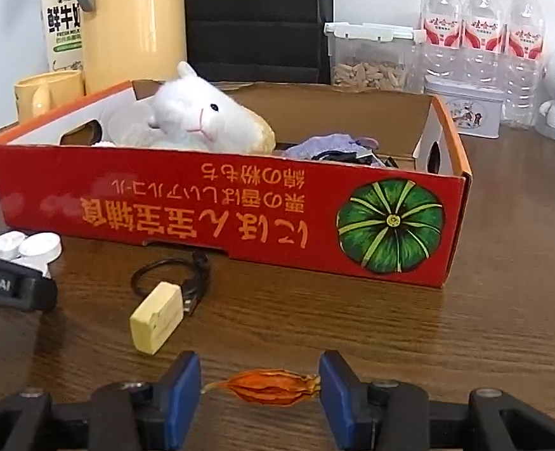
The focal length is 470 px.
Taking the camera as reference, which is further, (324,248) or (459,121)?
(459,121)

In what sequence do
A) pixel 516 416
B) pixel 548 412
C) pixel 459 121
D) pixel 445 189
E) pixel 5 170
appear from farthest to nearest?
pixel 459 121, pixel 5 170, pixel 445 189, pixel 548 412, pixel 516 416

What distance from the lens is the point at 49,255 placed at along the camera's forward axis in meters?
0.29

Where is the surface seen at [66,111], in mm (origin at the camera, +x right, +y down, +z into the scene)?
(-189, -105, 388)

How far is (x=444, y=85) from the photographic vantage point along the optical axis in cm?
55.9

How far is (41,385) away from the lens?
0.627 feet

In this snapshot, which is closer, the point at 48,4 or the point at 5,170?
the point at 5,170

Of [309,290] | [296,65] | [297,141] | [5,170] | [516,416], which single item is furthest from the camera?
[296,65]

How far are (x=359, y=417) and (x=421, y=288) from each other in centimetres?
19.0

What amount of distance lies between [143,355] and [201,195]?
0.333ft

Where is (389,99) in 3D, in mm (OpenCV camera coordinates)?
(108, -123, 438)

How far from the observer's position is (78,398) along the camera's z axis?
0.19m

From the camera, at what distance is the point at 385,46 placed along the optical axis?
0.55 meters

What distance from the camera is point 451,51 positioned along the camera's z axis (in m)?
0.61

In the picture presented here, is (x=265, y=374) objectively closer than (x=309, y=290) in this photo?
Yes

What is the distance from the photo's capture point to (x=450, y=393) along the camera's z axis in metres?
0.19

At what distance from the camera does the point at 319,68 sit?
2.010 feet

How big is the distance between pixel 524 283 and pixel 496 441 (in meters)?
0.24

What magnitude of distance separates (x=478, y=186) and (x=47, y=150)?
36.4cm

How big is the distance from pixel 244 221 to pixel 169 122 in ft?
0.30

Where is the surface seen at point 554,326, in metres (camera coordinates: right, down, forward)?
(0.158, 0.055, 0.232)

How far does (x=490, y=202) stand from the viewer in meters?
0.38

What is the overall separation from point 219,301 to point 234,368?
0.05 metres
